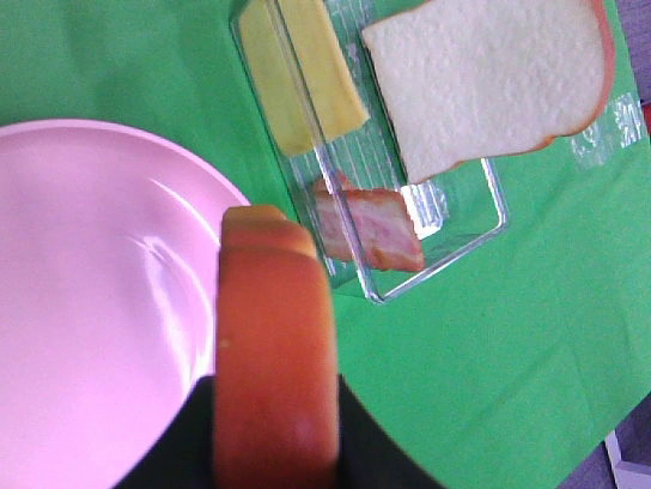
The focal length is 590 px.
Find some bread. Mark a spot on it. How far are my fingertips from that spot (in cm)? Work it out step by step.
Where the fingertips would meet: at (265, 416), depth ≈ 12.1 cm
Bread: at (481, 78), depth ≈ 35.2 cm
Forward = object depth - fingertip depth = 35.2 - 12.1 = 23.1 cm
Right of the fingertips ≈ 12.8 cm
Down from the fingertips ≈ -14.0 cm
Distance = √(forward² + right² + down²) = √(23.1² + 12.8² + (-14.0)²) = 29.9 cm
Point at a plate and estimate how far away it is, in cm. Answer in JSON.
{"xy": [50, 245], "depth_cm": 26.9}
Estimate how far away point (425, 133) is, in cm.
38.6
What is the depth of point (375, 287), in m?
0.33
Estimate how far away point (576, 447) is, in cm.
50.1
